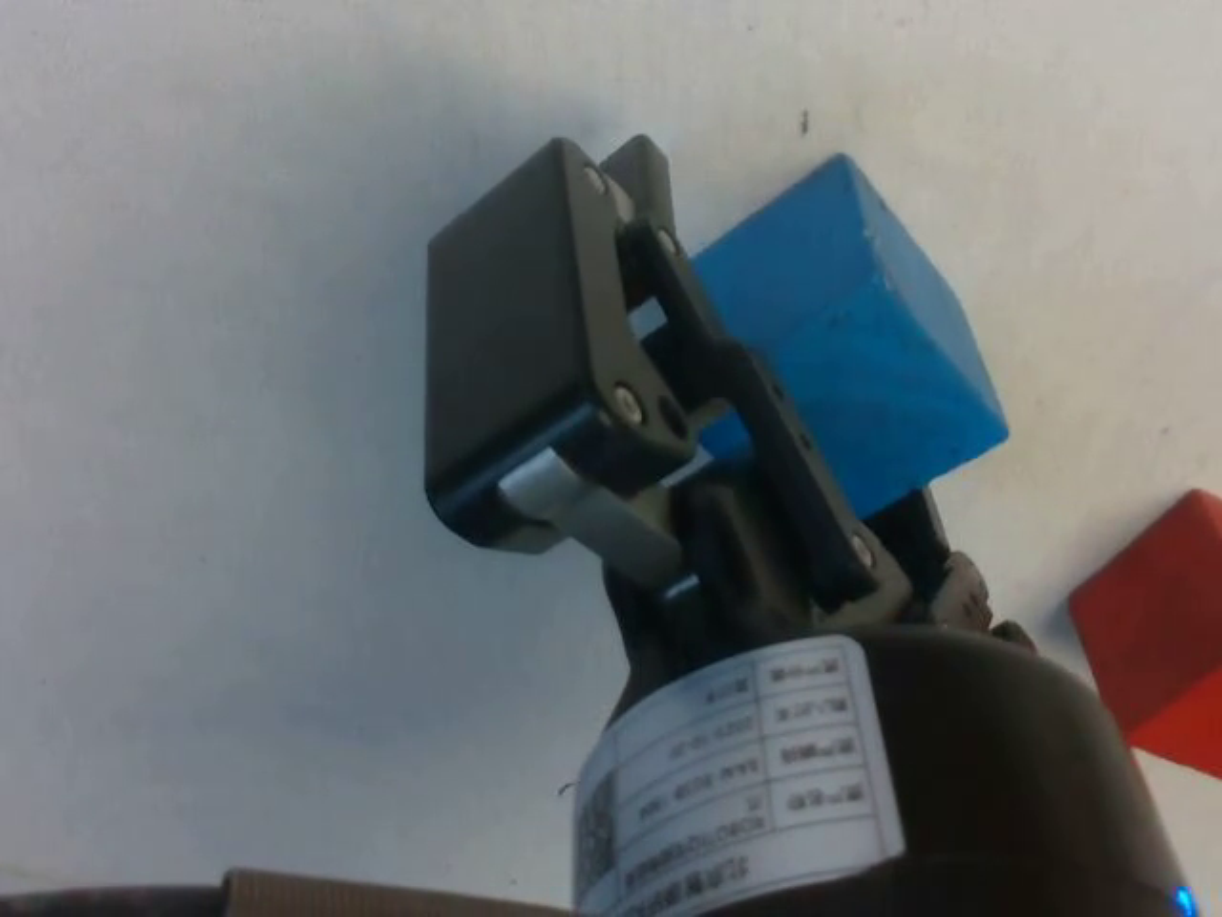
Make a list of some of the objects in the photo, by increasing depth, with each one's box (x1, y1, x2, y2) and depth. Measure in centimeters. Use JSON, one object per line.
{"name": "blue block", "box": [695, 155, 1008, 516], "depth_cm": 21.1}
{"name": "red block", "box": [1069, 491, 1222, 778], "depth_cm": 30.1}

